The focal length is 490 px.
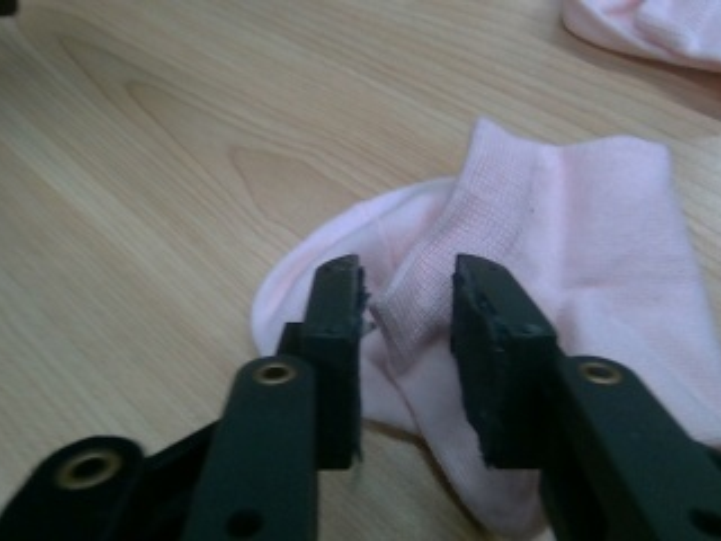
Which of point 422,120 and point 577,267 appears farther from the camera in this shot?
point 422,120

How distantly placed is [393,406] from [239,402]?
0.125 feet

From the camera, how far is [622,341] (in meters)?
0.089

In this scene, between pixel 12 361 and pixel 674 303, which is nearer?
pixel 674 303

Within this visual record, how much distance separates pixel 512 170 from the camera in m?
0.106

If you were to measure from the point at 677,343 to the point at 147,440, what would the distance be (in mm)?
115

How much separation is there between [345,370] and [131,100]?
0.511ft

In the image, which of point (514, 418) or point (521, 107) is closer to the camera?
point (514, 418)

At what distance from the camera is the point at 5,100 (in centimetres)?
18.6

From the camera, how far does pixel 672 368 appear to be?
8.7 centimetres

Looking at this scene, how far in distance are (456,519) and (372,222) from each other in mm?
66

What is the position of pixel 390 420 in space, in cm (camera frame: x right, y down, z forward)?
(0.6, 2.8, 9.3)

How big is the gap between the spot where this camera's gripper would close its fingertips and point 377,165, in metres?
0.057

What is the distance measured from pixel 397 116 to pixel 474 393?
0.360ft

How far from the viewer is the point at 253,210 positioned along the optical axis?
14.8cm

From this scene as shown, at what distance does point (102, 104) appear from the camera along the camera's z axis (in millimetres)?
180

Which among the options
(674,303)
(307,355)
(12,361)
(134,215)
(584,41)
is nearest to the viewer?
(307,355)

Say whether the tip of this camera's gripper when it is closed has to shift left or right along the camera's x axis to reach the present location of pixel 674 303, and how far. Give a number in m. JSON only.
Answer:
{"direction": "right", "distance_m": 0.050}

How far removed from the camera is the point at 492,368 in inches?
2.88

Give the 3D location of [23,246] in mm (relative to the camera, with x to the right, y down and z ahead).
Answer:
(-102, -7, 149)

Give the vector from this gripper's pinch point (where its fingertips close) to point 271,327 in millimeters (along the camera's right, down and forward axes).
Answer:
(-33, 8, 9)

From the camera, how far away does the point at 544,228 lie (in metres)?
0.102

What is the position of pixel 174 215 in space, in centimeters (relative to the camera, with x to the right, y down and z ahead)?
(-5.7, -1.7, 15.0)

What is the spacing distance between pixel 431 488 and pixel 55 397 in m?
0.094

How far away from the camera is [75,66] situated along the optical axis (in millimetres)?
194

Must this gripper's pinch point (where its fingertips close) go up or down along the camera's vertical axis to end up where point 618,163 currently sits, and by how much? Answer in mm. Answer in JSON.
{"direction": "up", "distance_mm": 33}

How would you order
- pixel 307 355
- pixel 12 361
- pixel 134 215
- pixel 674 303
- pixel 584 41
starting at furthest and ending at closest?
pixel 584 41 → pixel 134 215 → pixel 12 361 → pixel 674 303 → pixel 307 355
